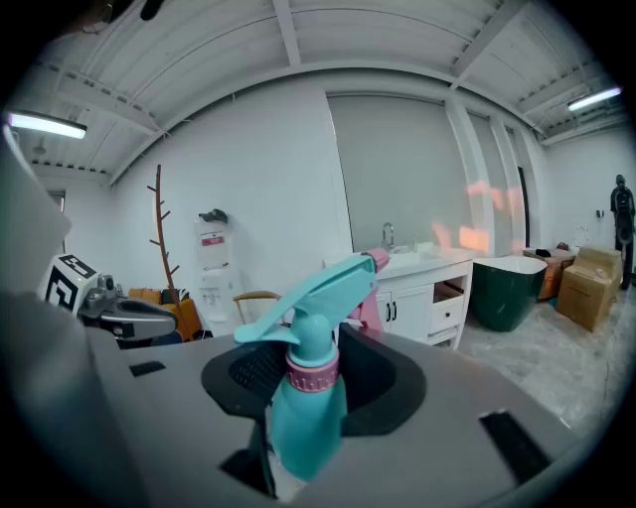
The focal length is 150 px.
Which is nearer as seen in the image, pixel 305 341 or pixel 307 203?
pixel 305 341

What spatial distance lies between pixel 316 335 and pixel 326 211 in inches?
47.99

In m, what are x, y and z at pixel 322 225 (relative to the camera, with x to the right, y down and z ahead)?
(0.030, -0.219, 1.242)

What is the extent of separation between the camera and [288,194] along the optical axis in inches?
48.45

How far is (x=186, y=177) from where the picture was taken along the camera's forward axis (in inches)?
49.41

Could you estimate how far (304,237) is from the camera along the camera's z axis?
1.258 m

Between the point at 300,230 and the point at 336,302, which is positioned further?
the point at 300,230

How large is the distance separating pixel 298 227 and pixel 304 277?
0.433 m

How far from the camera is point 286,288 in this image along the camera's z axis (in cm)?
130.6

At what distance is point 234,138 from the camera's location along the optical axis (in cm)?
119.6

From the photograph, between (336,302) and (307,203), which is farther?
(307,203)

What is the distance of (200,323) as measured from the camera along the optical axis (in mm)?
1386

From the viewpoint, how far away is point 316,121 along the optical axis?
3.777ft

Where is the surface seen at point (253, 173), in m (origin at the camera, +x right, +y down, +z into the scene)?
(-0.597, -0.724, 1.224)

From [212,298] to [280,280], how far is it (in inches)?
24.34

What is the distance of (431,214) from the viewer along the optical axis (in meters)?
1.346

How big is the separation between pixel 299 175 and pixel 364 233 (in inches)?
31.23
